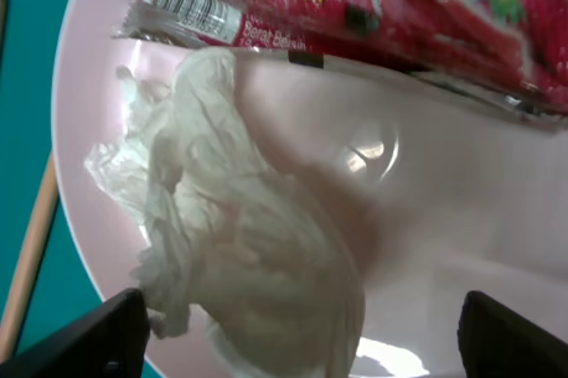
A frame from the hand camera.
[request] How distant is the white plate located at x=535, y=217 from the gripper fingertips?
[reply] That's about 6.6 cm.
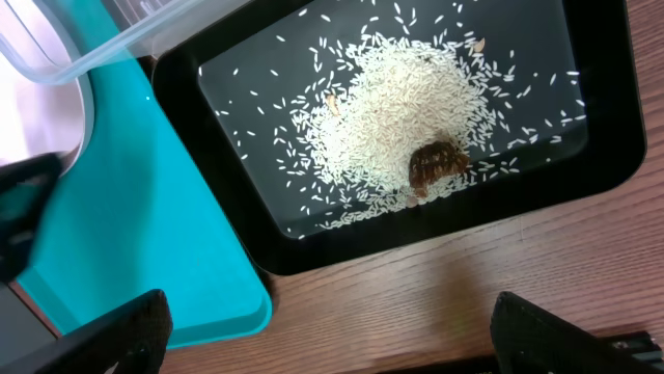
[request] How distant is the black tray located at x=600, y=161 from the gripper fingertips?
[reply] That's about 21.8 cm.
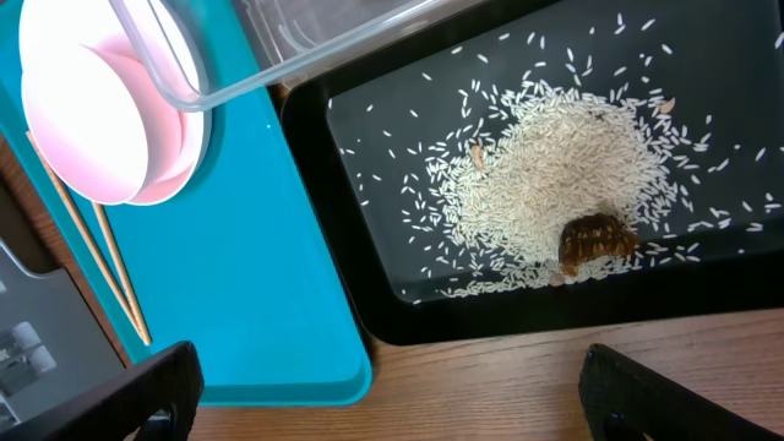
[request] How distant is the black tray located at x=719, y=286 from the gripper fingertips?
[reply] That's about 22.2 cm.
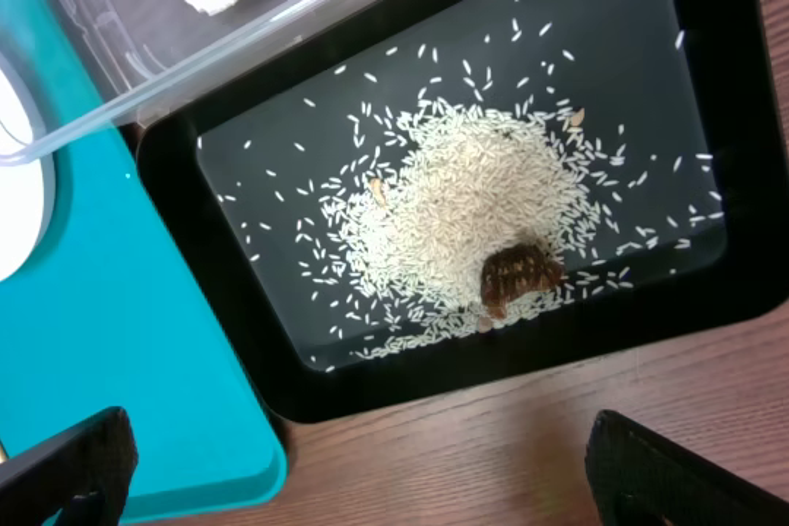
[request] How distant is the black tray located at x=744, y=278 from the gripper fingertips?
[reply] That's about 22.2 cm.
